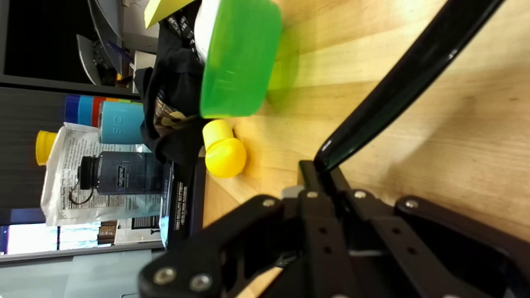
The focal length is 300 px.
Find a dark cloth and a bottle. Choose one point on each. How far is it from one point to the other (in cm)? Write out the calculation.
Dark cloth: pixel (170, 82), depth ≈ 45.2 cm
Bottle: pixel (118, 173), depth ≈ 58.9 cm
Gap across the image ≈ 20.5 cm
Depth gap = 58.9 − 45.2 = 13.7 cm
Total distance = √(gap across the image² + depth gap²) = √(20.5² + 13.7²) = 24.7 cm
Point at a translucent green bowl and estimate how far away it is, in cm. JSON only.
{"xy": [247, 27], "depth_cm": 21.8}
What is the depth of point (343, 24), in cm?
20.1
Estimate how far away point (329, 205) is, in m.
0.119
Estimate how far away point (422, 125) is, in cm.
14.5
